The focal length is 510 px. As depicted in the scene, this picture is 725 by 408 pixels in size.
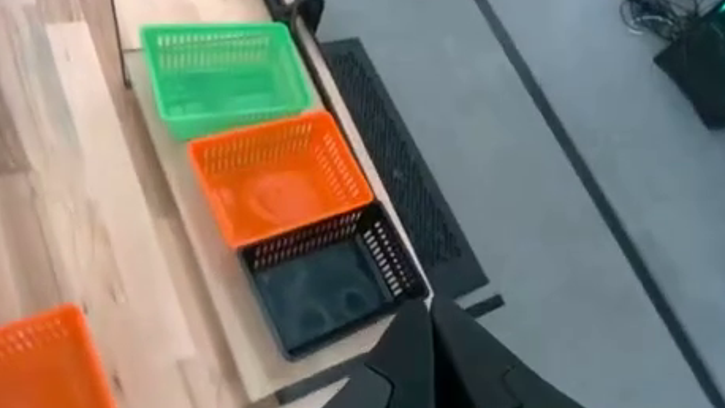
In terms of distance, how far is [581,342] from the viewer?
68.09 inches

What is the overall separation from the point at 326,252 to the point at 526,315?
1344 millimetres

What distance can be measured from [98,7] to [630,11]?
9.521 ft

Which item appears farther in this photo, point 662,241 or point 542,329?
point 662,241

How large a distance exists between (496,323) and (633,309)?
62.4 cm

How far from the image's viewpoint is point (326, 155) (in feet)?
1.847

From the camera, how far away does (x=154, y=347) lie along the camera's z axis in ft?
1.592

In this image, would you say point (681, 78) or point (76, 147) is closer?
point (76, 147)

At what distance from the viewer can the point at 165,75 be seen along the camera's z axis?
1.858 ft

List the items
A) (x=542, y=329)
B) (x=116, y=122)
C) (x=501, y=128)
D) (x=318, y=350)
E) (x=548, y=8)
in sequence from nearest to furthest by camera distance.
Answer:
1. (x=318, y=350)
2. (x=116, y=122)
3. (x=542, y=329)
4. (x=501, y=128)
5. (x=548, y=8)

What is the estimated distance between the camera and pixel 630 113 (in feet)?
7.876

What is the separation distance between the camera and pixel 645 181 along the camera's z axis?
222.2cm

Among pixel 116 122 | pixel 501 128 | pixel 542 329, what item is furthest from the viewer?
pixel 501 128

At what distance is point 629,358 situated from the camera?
1767 millimetres

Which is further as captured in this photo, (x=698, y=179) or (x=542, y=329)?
(x=698, y=179)

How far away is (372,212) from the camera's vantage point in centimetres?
53.4

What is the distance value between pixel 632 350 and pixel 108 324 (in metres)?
1.833

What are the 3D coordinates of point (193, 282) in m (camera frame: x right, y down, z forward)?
(-0.174, 0.081, 0.525)

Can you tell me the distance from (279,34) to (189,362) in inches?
14.34

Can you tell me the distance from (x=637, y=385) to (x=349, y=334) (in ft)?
5.409

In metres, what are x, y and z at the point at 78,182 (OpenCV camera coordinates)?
(-0.295, -0.022, 0.533)

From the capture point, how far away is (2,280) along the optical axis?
470 millimetres

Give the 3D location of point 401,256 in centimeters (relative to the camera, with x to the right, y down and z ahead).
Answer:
(4.1, 5.6, 52.9)
